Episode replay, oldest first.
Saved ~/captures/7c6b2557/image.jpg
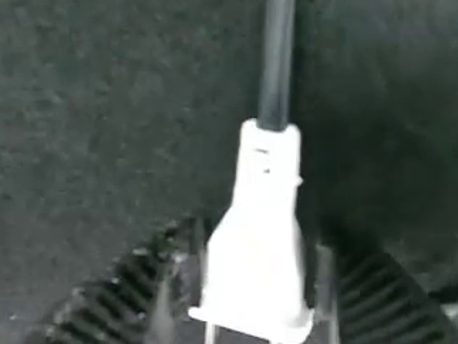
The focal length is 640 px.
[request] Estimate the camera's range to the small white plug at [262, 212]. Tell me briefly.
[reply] Close to 11.1 centimeters.
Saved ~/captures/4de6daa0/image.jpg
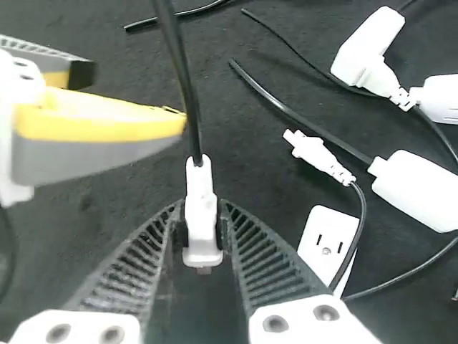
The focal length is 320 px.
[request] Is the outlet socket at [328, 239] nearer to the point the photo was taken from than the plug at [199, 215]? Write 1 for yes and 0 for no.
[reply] 0
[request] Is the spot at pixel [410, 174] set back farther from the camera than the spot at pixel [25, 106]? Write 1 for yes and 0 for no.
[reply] 1
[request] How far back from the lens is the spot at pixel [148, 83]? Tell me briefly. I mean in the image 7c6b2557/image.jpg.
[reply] Somewhere near 10.5 centimeters.
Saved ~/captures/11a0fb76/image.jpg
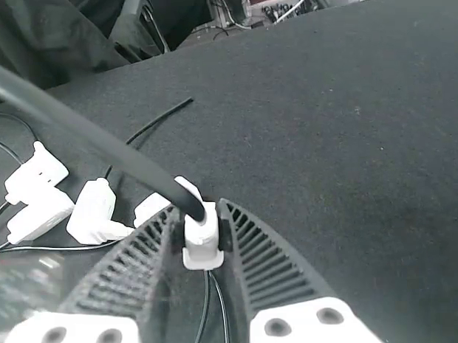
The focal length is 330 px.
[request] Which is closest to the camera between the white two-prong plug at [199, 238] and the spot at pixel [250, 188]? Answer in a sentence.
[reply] I'd say the white two-prong plug at [199, 238].
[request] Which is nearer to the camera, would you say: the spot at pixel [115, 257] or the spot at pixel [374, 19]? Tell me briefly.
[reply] Should be the spot at pixel [115, 257].
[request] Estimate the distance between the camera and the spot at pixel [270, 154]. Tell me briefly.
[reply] Around 28.9 centimeters.
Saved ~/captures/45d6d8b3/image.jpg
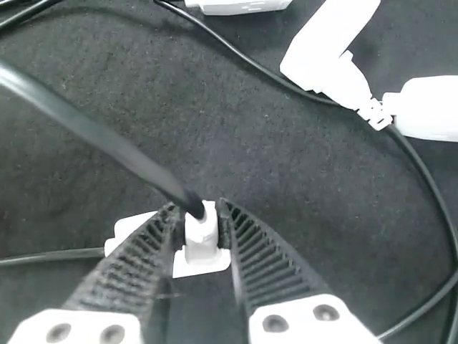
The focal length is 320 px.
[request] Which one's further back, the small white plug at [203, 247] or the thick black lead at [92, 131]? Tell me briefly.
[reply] Looks like the small white plug.
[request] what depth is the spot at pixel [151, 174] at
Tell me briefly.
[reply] About 9.1 centimeters from the camera.
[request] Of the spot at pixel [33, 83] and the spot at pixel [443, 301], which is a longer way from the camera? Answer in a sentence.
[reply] The spot at pixel [443, 301] is farther.
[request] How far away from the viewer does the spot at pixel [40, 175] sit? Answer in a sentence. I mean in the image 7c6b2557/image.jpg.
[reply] The depth is 11.8 centimeters.
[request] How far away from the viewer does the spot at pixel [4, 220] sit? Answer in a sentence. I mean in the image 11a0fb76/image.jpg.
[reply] Its depth is about 32.0 centimeters.
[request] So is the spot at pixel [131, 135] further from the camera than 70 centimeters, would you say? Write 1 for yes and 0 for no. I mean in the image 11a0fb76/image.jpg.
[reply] 0
